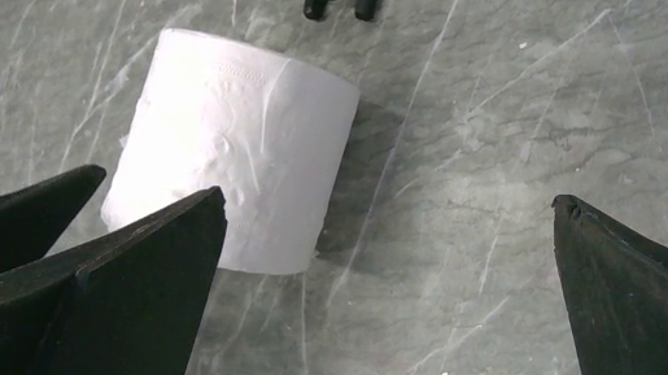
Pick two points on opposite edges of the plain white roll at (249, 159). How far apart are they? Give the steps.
Real size ≈ 10.2 cm
Opposite edges: (133, 121), (332, 187)
Size in the image = sqrt((332 - 133)^2 + (187 - 121)^2) = 210 px
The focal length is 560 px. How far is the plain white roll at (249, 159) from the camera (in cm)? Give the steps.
Distance from the camera = focal length * real size / size in the image = 560 * 10.2 / 210 = 27.2 cm
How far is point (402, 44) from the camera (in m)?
0.338
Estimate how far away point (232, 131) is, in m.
0.256
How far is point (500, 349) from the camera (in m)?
0.281
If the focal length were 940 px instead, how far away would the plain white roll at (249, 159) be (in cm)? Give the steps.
Distance from the camera = focal length * real size / size in the image = 940 * 10.2 / 210 = 45.7 cm
